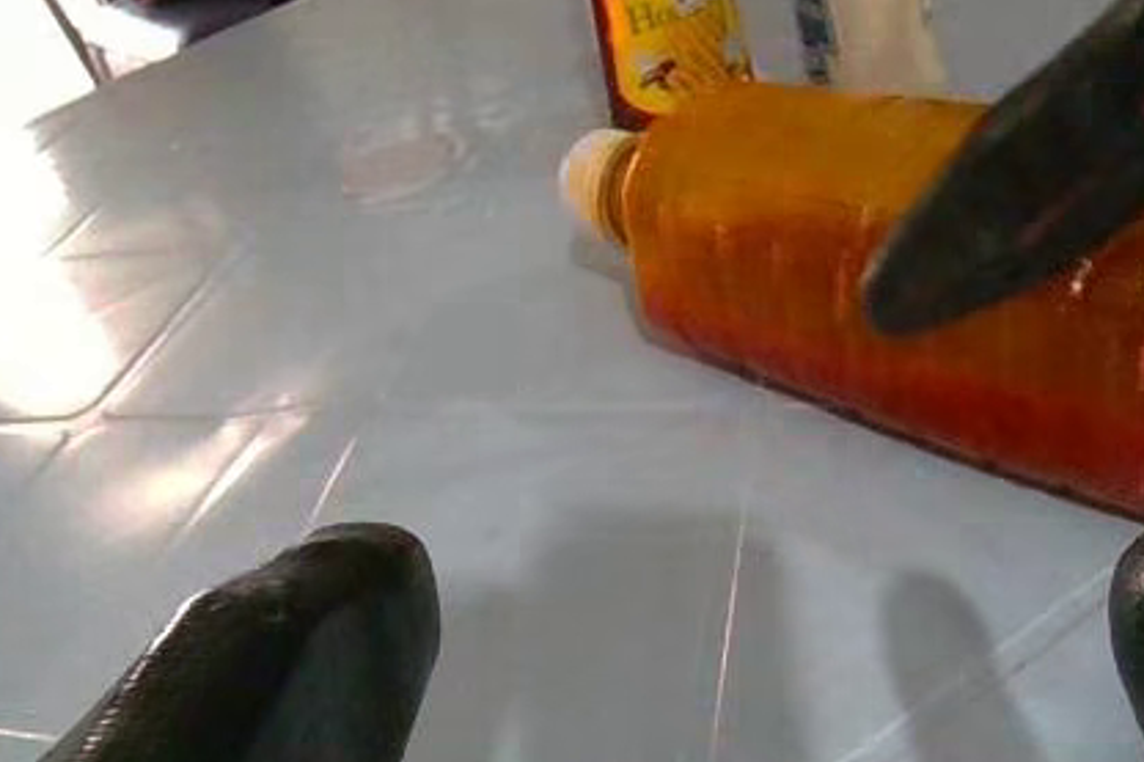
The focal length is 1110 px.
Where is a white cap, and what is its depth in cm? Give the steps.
Pixel: (595, 158)
Endpoints: (588, 225), (601, 130)
Apparent size = √((601 − 588)² + (225 − 130)²) = 96 px
Physical size ≈ 2.7 cm
Depth = focal length × physical size ÷ apparent size = 1110 × 2.7 ÷ 96 = 31.2 cm
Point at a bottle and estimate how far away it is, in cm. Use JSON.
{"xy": [669, 20], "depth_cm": 36.9}
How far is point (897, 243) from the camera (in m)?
0.20
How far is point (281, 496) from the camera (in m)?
0.29
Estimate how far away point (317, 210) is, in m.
0.45
